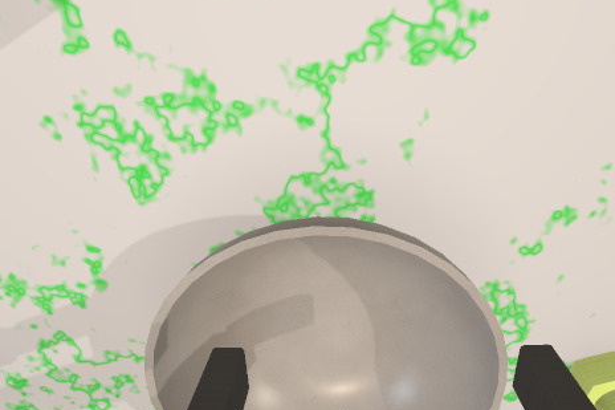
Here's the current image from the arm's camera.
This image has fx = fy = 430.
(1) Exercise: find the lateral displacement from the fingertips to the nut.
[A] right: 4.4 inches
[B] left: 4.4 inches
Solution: [A]
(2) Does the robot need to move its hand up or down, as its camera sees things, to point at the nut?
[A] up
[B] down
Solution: [B]
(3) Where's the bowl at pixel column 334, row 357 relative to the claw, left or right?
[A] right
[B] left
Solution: [B]
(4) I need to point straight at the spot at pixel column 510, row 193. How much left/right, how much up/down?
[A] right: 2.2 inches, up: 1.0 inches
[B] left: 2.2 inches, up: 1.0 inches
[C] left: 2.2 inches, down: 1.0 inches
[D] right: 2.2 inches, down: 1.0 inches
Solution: [A]
